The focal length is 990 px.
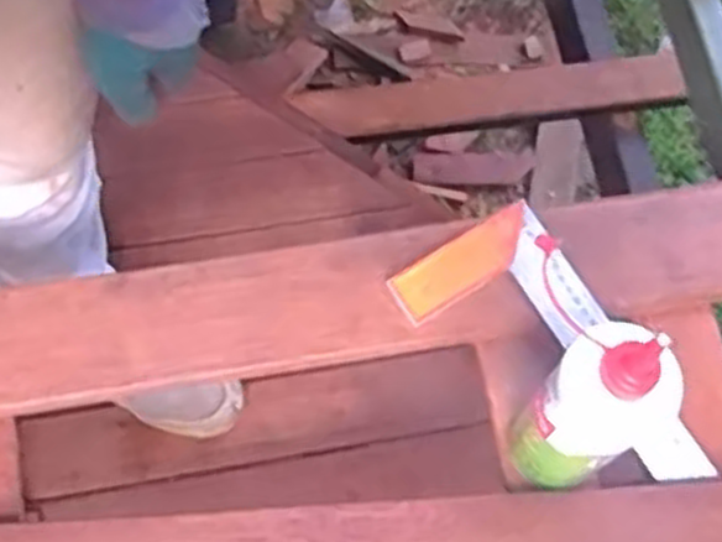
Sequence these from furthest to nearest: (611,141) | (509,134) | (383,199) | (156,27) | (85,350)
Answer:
(509,134), (611,141), (383,199), (85,350), (156,27)

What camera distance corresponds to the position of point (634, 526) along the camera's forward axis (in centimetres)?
64.6

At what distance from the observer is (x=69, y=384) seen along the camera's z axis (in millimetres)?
679

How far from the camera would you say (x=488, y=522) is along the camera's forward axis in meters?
0.640

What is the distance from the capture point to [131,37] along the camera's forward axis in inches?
24.36

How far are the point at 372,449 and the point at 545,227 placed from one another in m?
0.405

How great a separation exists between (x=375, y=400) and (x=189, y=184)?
33.0 cm

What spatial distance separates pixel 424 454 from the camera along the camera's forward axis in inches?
41.04

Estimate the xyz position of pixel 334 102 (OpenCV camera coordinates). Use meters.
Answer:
(-0.033, -0.208, 1.221)

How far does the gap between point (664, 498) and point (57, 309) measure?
434 mm

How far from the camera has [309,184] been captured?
1.161 m

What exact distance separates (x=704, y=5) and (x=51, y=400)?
608 millimetres

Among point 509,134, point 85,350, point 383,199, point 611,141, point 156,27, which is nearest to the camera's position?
point 156,27

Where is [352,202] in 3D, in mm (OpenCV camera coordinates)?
(-9, -80, 1160)

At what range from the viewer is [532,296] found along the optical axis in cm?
71.6

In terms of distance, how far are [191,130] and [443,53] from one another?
0.919 metres

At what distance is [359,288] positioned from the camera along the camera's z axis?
2.346 feet

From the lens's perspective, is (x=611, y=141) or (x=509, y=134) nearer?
(x=611, y=141)

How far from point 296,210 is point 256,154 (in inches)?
3.40

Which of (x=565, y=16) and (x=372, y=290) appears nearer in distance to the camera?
(x=372, y=290)

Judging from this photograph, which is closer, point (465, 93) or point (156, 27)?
point (156, 27)

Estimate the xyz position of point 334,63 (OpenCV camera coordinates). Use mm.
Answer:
(-54, -417, 1997)

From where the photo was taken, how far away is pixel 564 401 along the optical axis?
0.559 metres
